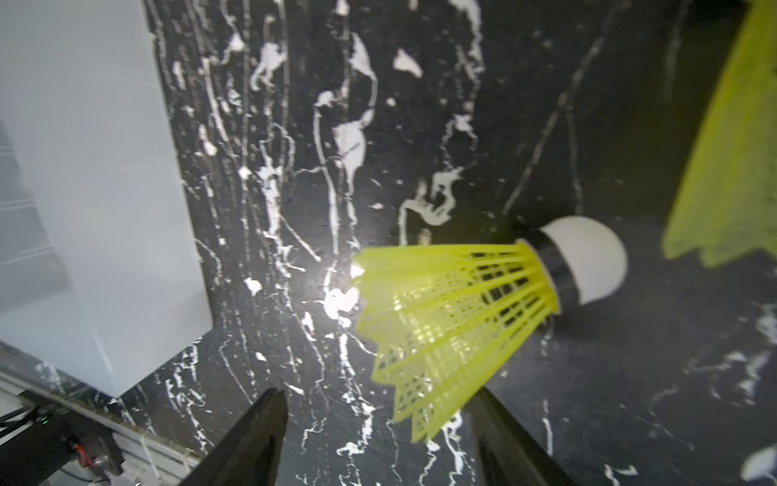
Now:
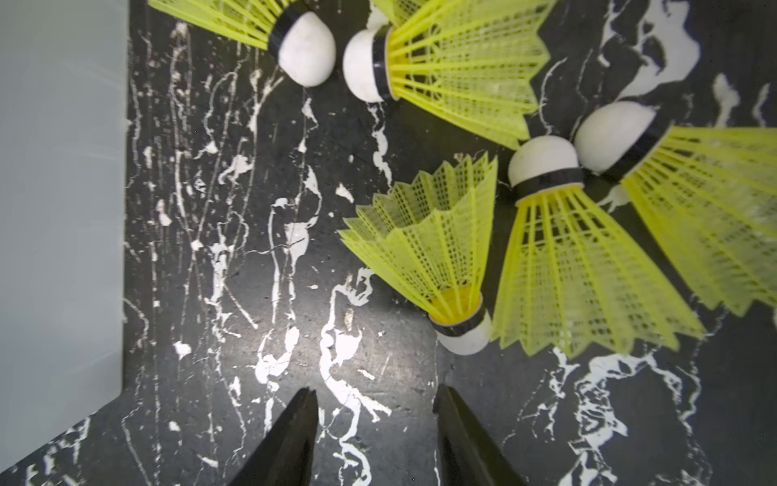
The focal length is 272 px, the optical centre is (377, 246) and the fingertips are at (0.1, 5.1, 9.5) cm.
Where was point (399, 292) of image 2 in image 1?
[494, 201]
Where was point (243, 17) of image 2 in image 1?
out of view
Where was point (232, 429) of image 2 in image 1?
[311, 362]
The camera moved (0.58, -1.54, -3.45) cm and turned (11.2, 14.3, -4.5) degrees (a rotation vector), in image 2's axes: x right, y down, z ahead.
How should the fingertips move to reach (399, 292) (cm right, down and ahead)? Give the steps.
In image 1: (494, 201)
Lens distortion: small, but non-square pixels can throw off triangulation
Estimated depth ≈ 14.5 cm
Right of the camera ≈ 1.2 cm
Down from the camera ≈ 2.3 cm
Offset = (right, down, depth) - fingertips = (1.2, 2.3, 14.5) - (0.1, 5.1, 9.5) = (1.1, -2.8, 5.0) cm
Is that point where the fingertips would close? no
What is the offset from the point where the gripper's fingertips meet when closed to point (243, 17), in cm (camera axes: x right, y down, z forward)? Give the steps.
In image 1: out of view, so can't triangulate
Estimated depth ≈ 11.3 cm
Right of the camera ≈ -5.6 cm
Down from the camera ≈ -8.9 cm
Offset = (right, down, depth) - fingertips = (-5.6, -8.9, 11.3) - (0.1, 5.1, 9.5) = (-5.7, -14.0, 1.8) cm
Is that point where the fingertips would close? no
